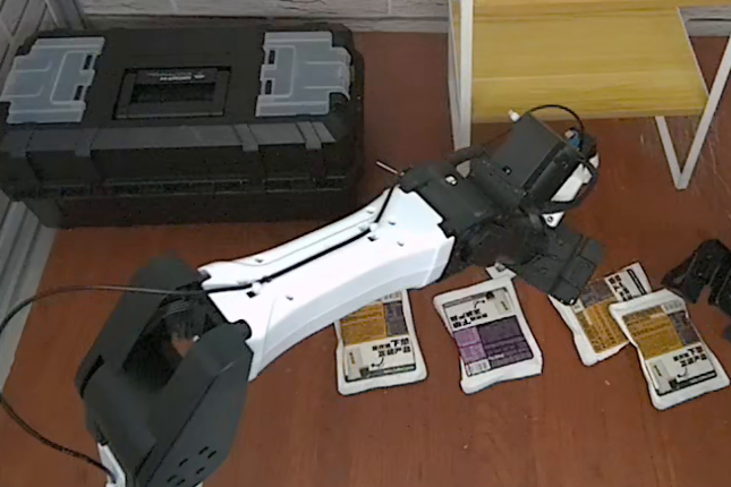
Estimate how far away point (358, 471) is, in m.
0.849
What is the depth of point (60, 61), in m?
0.957
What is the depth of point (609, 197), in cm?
106.9
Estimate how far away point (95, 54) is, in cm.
96.7
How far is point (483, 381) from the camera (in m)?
0.900
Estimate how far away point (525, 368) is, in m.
0.908
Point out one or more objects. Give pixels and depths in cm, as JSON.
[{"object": "black plastic toolbox", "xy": [93, 124], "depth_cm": 90.4}]
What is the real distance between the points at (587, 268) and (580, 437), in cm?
23.0
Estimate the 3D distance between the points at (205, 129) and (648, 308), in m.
0.539
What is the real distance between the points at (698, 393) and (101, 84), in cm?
75.4
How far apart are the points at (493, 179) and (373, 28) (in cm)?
63.9
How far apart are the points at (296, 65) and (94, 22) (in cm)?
46.4
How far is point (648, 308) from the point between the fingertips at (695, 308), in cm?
6.2
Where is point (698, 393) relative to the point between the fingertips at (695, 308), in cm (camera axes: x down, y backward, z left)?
9.4, -0.5, -0.5
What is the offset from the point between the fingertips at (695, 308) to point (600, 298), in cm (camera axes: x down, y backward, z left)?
0.3, -6.6, 9.0
